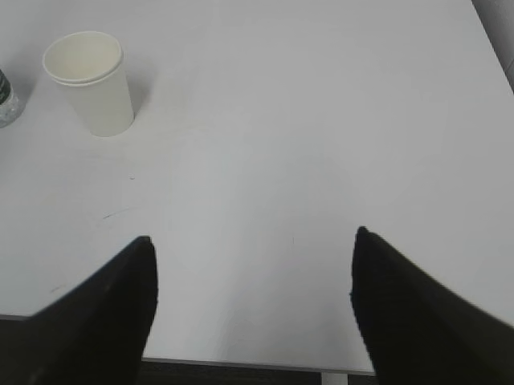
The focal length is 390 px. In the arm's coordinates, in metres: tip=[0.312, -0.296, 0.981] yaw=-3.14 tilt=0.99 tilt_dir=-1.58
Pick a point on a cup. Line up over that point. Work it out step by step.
Cup: pixel (89, 81)
Spot straight below the gripper: (244, 361)
Error right in the picture: about -0.139 m
Error up in the picture: about 0.217 m
Picture right, in the arm's axes = (cos(yaw), sin(yaw)) = (cos(-3.14), sin(-3.14)) = (-1.000, -0.002)
Picture up, in the arm's axes = (-sin(yaw), cos(yaw)) = (0.002, -1.000)
Move = error right * picture right + error up * picture up = -0.139 * (-1.000, -0.002) + 0.217 * (0.002, -1.000) = (0.139, -0.217) m
Target = tip + move = (0.312, -0.296) + (0.139, -0.217) = (0.451, -0.513) m
Distance to move = sqrt(0.139^2 + (-0.217)^2) = 0.258 m
Already lined up (within 0.02 m)? 0.258 >= 0.02, so no
